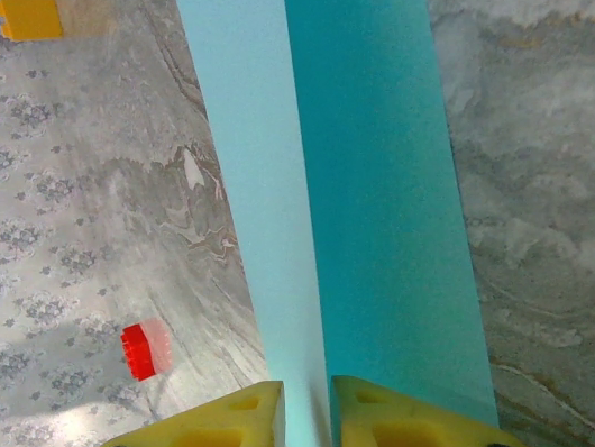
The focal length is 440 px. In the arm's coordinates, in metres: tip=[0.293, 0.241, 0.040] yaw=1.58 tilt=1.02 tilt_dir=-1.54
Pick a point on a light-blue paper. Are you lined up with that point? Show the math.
Light-blue paper: at (375, 297)
Going straight down, the gripper lands at: (365, 370)
Gap right in the picture: about -0.001 m
Gap up in the picture: about 0.019 m
Picture right, in the arm's axes = (cos(yaw), sin(yaw)) = (cos(1.58), sin(1.58)) = (-0.009, 1.000)
Picture up, in the arm's axes = (-sin(yaw), cos(yaw)) = (-1.000, -0.009)
Move = gap right * picture right + gap up * picture up = -0.001 * (-0.009, 1.000) + 0.019 * (-1.000, -0.009) = (-0.019, -0.001) m
Target = tip + move = (0.293, 0.241) + (-0.019, -0.001) = (0.274, 0.240) m
Distance to move = sqrt((-0.019)^2 + (-0.001)^2) = 0.019 m
Lined up (within 0.02 m)? 0.019 < 0.02, so yes
